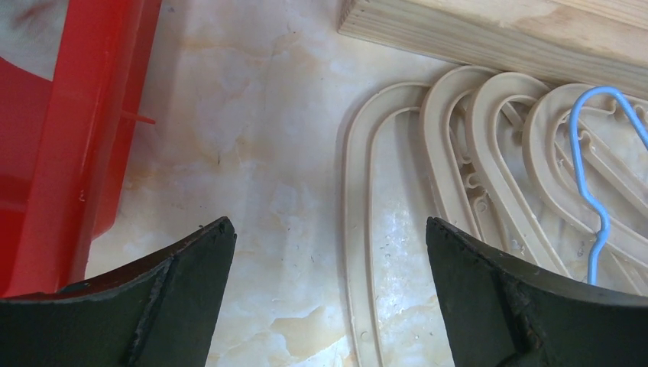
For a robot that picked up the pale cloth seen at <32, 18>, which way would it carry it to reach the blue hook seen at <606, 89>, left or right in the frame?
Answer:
right
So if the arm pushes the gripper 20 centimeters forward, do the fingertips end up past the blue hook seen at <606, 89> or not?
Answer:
yep
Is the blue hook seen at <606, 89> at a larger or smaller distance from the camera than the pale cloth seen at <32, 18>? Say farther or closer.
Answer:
farther
